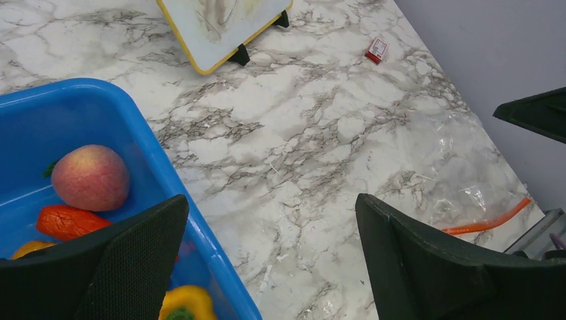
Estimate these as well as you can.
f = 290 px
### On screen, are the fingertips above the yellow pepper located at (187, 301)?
Yes.

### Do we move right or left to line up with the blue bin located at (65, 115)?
left

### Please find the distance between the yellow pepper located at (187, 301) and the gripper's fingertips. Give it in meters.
Looks like 0.181 meters.

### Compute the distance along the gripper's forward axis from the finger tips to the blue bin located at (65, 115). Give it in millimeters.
133 millimeters along the approach axis.

